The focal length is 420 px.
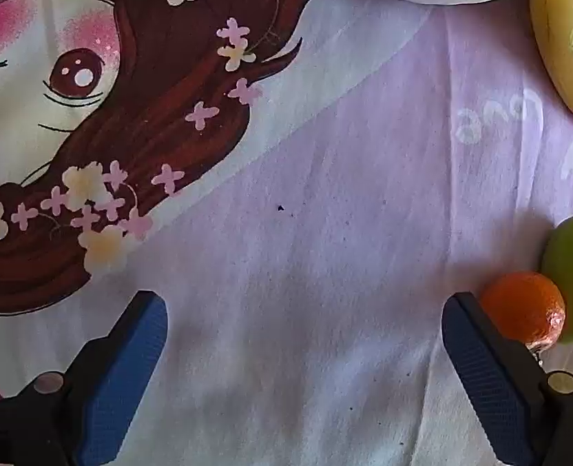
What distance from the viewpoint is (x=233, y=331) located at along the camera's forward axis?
161 mm

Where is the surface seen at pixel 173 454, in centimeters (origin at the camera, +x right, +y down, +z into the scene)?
(-4.7, 9.3, 15.5)

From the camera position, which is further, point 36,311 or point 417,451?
point 417,451

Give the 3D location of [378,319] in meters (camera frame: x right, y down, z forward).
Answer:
(0.038, 0.037, 0.172)

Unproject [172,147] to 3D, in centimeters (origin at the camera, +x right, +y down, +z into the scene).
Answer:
(-4.4, -3.2, 15.5)

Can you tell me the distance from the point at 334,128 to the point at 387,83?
3.3cm

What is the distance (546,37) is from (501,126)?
5.9cm

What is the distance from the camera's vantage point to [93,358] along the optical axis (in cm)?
8.6

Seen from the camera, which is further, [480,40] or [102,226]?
[480,40]

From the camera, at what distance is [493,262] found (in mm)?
182

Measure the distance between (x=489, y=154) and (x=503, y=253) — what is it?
4.8cm

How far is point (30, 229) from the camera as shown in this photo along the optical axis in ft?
0.471

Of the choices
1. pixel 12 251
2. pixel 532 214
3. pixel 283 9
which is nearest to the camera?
pixel 12 251

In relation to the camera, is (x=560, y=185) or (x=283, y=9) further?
(x=560, y=185)

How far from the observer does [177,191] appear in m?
0.156

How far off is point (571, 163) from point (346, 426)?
177 millimetres

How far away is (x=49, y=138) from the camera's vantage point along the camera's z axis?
14.5 cm

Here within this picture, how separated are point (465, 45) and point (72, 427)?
214mm

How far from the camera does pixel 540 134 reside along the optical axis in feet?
0.610

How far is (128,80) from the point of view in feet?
0.498

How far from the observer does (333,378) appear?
0.168 metres

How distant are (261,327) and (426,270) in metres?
0.074

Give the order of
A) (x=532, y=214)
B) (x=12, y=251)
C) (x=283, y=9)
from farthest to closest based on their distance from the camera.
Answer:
(x=532, y=214) → (x=283, y=9) → (x=12, y=251)
